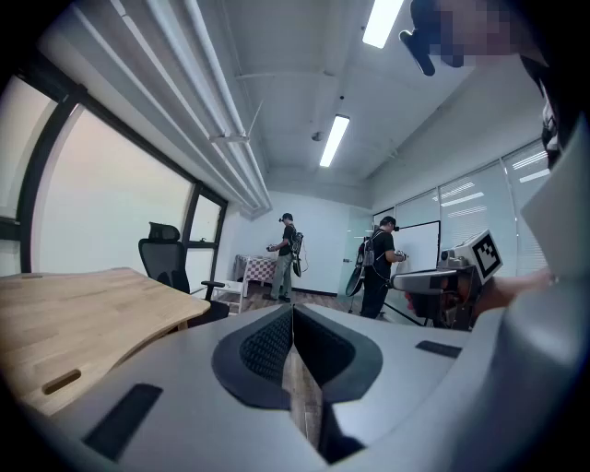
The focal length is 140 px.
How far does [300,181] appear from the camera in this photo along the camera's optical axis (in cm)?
363.1

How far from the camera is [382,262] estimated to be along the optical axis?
4.731 feet

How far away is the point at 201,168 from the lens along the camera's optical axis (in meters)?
1.285

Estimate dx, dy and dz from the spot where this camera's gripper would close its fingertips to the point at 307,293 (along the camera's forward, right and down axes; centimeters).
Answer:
(327.6, 41.0, 139.5)

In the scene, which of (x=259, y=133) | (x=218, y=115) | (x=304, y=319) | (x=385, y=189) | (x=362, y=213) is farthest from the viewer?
(x=362, y=213)

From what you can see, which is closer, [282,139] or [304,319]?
[304,319]

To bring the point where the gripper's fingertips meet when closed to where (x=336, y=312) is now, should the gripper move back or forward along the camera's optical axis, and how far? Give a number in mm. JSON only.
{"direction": "back", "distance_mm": 21}

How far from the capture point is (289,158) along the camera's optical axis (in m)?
3.227

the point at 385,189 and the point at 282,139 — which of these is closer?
the point at 282,139

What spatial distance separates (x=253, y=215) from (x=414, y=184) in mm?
3631

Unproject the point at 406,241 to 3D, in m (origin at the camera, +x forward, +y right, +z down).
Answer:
(1.851, 1.834, 0.066)

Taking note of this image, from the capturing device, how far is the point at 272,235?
136.99 inches

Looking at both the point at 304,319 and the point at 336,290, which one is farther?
the point at 336,290

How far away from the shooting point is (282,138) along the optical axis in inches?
100.12

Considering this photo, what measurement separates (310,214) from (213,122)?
2.934 meters

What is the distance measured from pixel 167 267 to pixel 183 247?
0.321 m

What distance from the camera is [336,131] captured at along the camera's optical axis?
173.8cm

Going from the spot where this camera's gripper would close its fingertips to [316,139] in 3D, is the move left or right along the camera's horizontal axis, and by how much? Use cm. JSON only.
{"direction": "right", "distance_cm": 42.9}

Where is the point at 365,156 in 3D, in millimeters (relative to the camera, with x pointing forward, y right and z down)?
(2679, 1689, -1835)

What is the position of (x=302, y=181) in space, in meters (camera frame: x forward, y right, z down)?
(3.631, 0.321, -1.525)

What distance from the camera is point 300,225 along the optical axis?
3.517m

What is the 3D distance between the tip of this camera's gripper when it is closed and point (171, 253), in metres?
1.431

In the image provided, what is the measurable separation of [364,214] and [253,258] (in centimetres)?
308.8

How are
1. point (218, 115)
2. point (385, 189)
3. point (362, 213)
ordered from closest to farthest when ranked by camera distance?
1. point (218, 115)
2. point (385, 189)
3. point (362, 213)

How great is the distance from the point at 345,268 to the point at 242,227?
2.730 meters

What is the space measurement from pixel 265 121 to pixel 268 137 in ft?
1.514

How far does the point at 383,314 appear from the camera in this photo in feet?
7.385
